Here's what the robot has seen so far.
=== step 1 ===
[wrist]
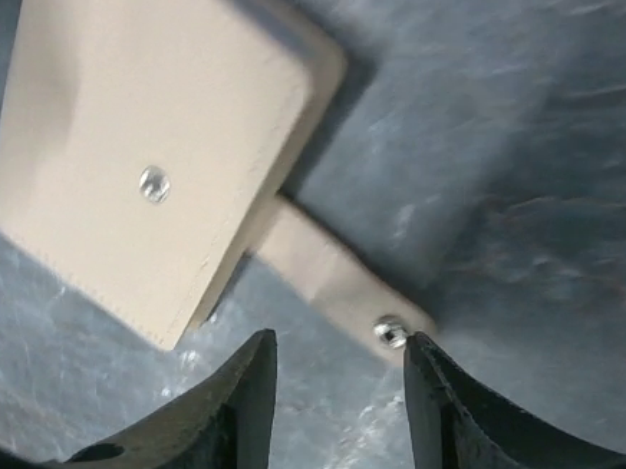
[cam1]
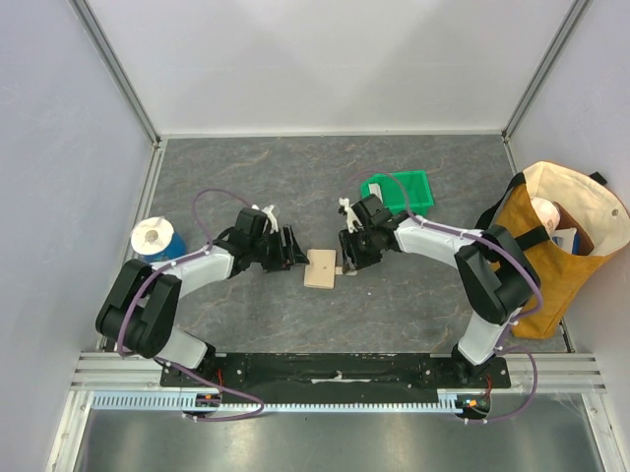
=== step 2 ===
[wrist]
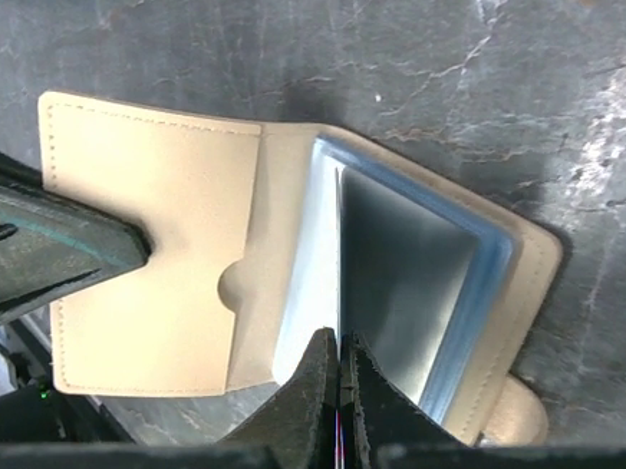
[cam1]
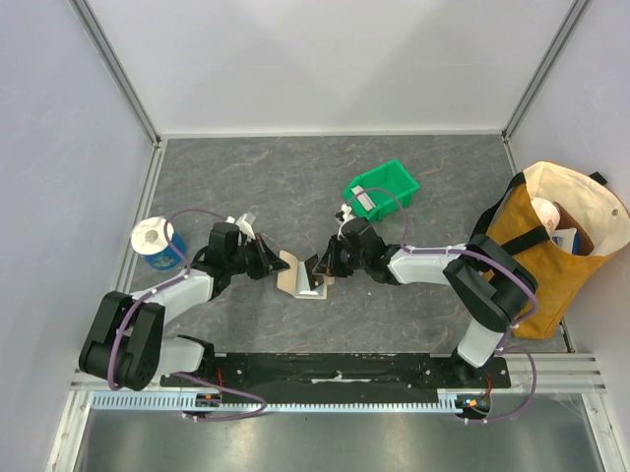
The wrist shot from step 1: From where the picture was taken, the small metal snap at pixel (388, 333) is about 15.6 centimeters away.
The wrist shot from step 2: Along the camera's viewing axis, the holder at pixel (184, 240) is 17.3 centimeters out.
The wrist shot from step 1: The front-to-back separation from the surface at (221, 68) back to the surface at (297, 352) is 4.8 centimeters.
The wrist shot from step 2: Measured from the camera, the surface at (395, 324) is 15.3 centimeters away.
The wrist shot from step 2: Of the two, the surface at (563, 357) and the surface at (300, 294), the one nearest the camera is the surface at (563, 357).
